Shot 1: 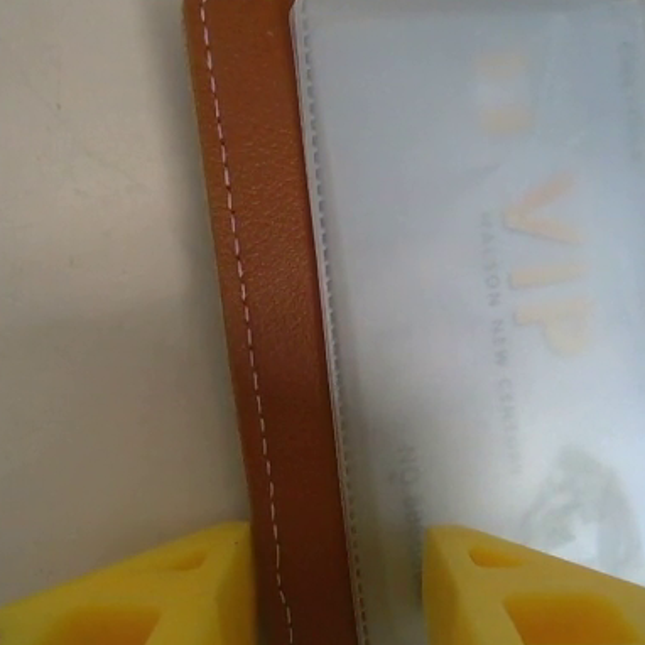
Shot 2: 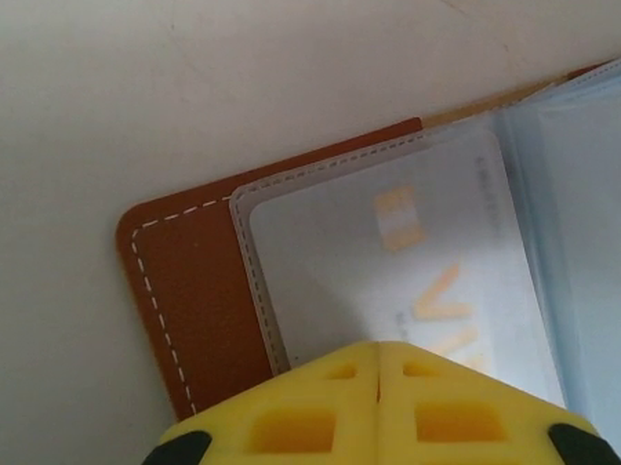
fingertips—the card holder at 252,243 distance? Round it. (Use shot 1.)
5cm
